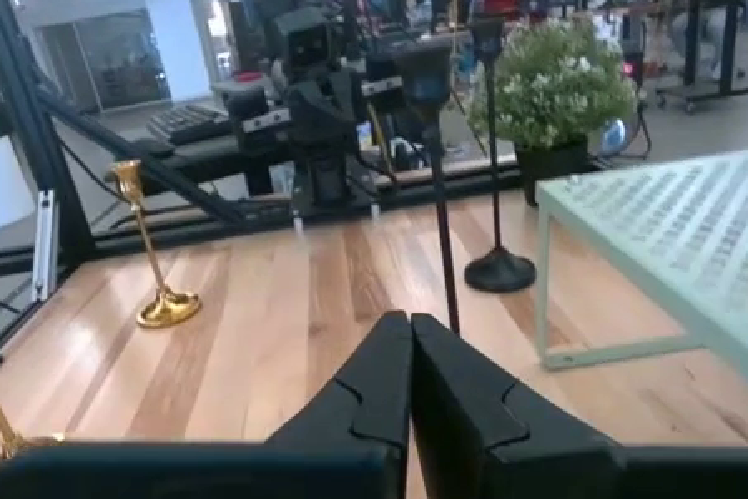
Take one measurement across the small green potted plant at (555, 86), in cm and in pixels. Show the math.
Real size ≈ 16.3 cm
Edge pixels: (529, 27), (588, 158)
Apparent size = sqrt((588 - 529)^2 + (158 - 27)^2) = 144 px
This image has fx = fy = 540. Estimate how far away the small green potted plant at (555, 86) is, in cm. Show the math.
Distance = focal length * real size / apparent size = 540 * 16.3 / 144 = 61.1 cm
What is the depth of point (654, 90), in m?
4.124
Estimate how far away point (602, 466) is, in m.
0.037
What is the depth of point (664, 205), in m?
0.279
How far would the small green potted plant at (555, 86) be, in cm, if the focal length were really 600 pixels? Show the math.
Distance = focal length * real size / apparent size = 600 * 16.3 / 144 = 67.9 cm
